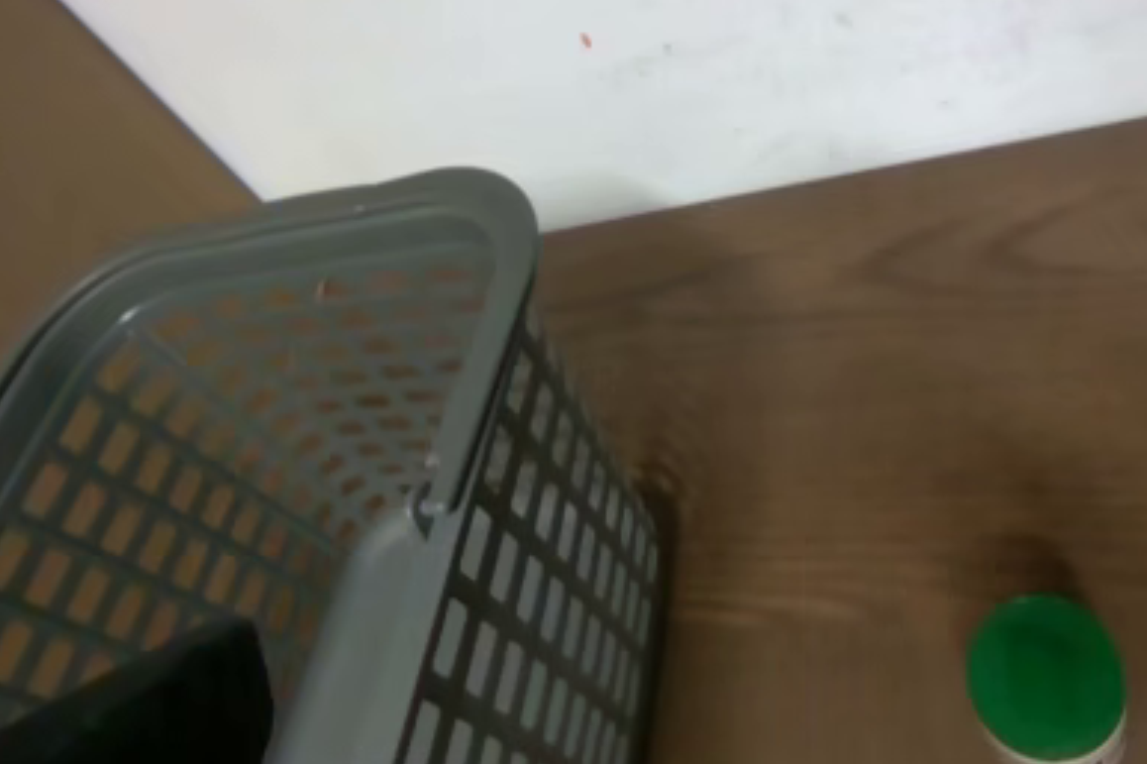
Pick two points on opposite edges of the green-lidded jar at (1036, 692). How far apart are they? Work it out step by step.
Real size: about 6.4 cm
Edges: (970, 692), (1124, 692)
Size in the image = 1124 - 970 = 154 px
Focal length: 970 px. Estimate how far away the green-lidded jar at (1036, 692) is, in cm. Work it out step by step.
Distance from the camera = focal length * real size / size in the image = 970 * 6.4 / 154 = 40.3 cm
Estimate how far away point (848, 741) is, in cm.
50.0
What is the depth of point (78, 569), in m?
0.476
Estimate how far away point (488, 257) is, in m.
0.433
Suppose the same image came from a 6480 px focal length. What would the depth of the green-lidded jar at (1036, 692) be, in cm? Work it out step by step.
Distance from the camera = focal length * real size / size in the image = 6480 * 6.4 / 154 = 269.3 cm
